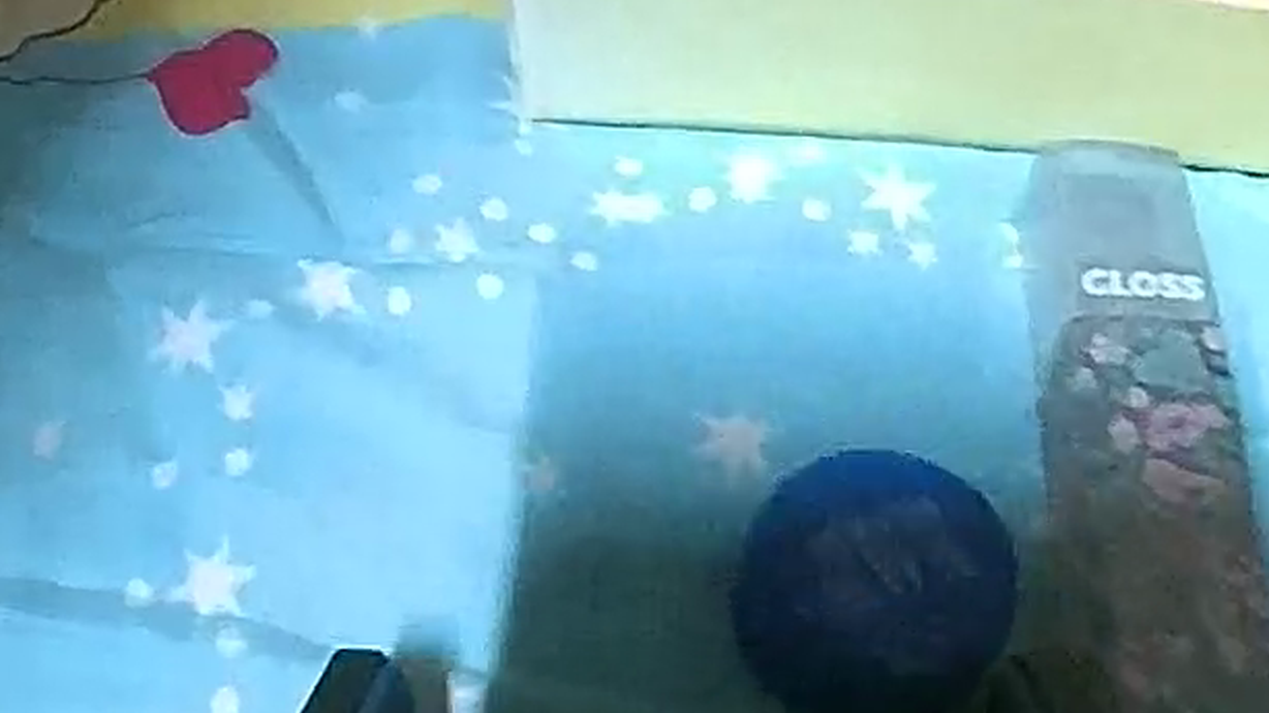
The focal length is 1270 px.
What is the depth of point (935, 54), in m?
0.17
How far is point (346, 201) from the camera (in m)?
0.17
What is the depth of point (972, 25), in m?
0.16
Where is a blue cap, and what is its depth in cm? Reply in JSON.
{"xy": [875, 596], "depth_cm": 12.6}
